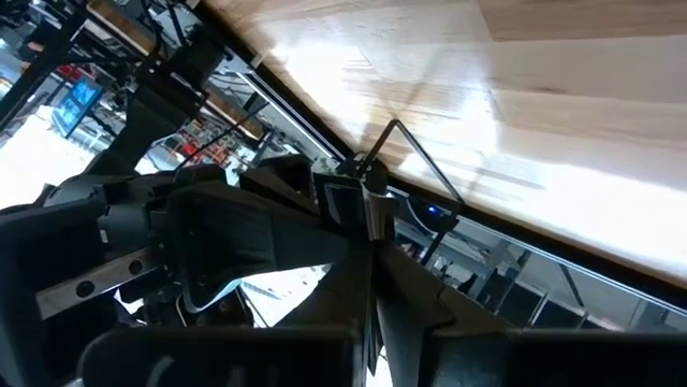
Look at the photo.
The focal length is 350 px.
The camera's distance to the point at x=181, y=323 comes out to 193 millimetres.
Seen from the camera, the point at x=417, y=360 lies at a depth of 67 millimetres.
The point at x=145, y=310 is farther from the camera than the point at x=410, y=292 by 113 millimetres.
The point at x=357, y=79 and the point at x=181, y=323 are 292 millimetres apart.
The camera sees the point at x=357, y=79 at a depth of 379 millimetres.
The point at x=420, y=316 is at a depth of 65 millimetres.
